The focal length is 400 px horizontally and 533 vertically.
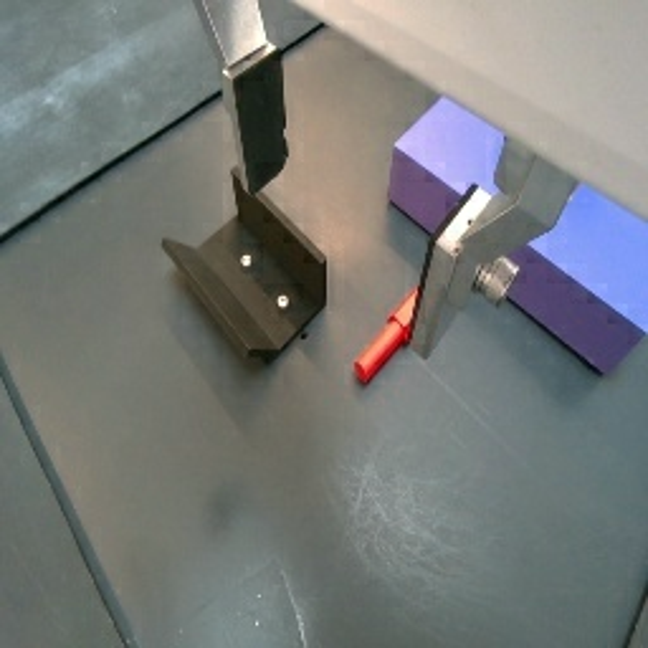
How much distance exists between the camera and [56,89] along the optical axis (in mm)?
405

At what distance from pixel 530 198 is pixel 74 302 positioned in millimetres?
382

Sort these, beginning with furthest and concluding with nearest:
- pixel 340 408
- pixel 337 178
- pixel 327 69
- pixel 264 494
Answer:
1. pixel 327 69
2. pixel 337 178
3. pixel 340 408
4. pixel 264 494

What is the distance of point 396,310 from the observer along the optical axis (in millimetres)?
353

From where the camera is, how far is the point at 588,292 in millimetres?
297

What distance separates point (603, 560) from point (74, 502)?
37.0 centimetres

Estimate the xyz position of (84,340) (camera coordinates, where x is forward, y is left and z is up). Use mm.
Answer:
(341, 202, -11)

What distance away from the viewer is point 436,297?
0.373 ft

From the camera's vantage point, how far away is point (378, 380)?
324 millimetres

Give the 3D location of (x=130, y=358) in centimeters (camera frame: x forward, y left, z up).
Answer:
(33.4, 15.8, -2.2)

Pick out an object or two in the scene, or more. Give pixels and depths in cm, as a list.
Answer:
- fixture [249,282]: 35.9 cm
- purple board [583,272]: 30.2 cm

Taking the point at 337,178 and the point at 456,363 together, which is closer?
the point at 456,363

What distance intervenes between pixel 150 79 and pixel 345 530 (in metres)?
0.419

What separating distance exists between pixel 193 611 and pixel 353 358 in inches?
7.09

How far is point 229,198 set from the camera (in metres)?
0.414

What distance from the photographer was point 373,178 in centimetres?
42.7

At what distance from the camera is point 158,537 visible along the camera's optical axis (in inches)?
10.72

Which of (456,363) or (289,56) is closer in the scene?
(456,363)
